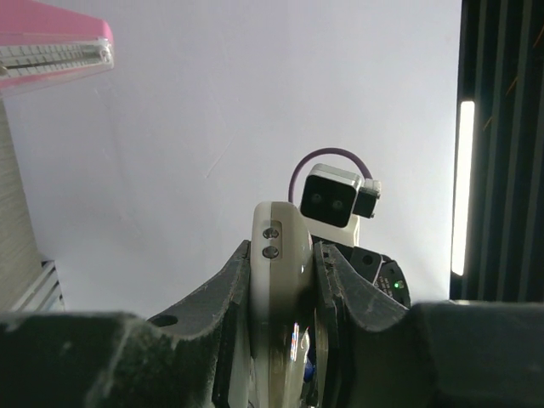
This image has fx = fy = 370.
Query: Is pixel (286, 119) at less than 0.34 metres from the camera?
Result: No
Query: How far does pixel (541, 265) lie from the point of view of this shot? A rough figure will do.
Result: 1.9 metres
Query: Compare the depth of pixel (473, 249) and pixel (509, 36). Which is farther?
Result: Pixel (473, 249)
Query: Compared with pixel (538, 237), is pixel (34, 240) closer to the camera?
Result: Yes
